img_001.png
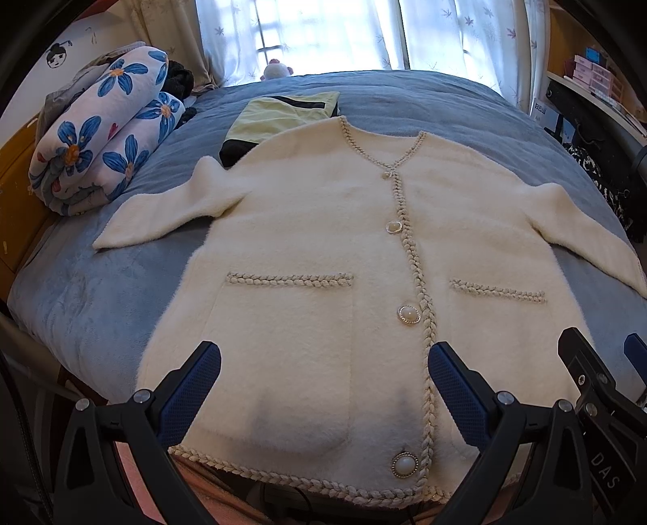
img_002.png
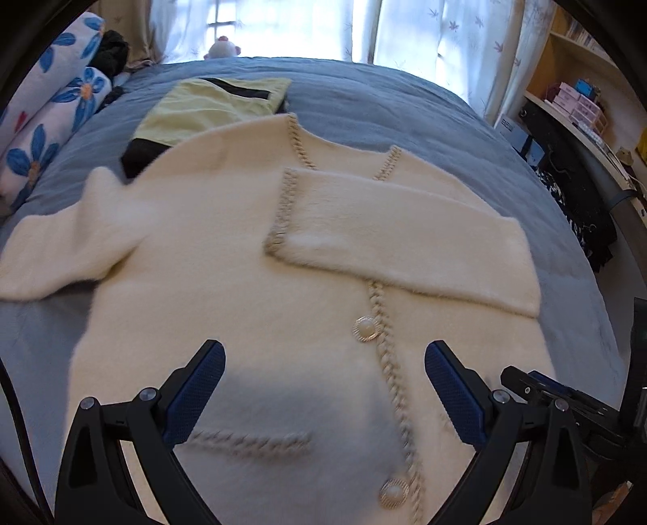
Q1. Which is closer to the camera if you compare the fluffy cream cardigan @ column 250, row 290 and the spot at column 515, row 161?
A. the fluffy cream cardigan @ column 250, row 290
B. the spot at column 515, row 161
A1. A

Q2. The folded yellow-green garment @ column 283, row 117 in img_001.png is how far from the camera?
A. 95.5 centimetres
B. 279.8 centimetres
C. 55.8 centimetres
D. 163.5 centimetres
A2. C

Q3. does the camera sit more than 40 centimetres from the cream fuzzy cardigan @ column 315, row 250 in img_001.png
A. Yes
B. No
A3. B

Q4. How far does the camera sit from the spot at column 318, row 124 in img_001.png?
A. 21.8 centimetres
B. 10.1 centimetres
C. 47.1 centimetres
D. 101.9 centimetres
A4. C

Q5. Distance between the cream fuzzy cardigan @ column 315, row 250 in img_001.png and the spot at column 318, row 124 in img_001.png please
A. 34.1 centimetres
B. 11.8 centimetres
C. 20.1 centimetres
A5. A

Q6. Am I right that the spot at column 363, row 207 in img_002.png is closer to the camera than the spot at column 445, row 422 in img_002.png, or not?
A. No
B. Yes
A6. A

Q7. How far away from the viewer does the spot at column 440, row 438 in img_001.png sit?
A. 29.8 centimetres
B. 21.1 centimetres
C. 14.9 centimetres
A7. C

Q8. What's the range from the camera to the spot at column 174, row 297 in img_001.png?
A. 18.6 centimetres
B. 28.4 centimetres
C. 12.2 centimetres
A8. B

